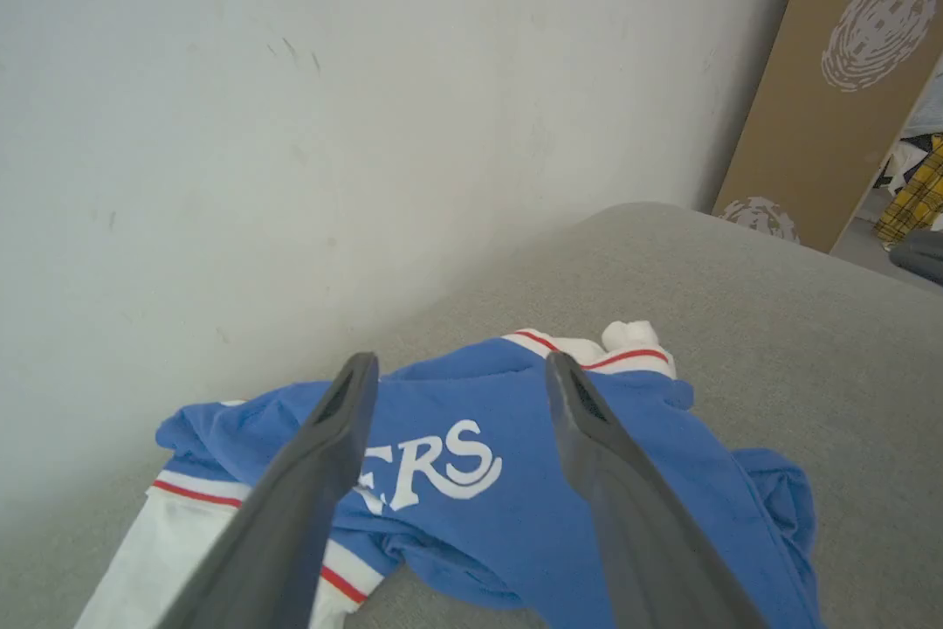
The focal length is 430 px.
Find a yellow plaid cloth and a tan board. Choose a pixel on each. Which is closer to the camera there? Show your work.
Yellow plaid cloth: at (941, 178), depth ≈ 100.5 cm
Tan board: at (829, 113), depth ≈ 73.9 cm
Compare the depths: 73.9 < 100.5
Answer: tan board
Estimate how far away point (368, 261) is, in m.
0.46
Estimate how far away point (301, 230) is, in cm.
39.2
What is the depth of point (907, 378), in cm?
31.4
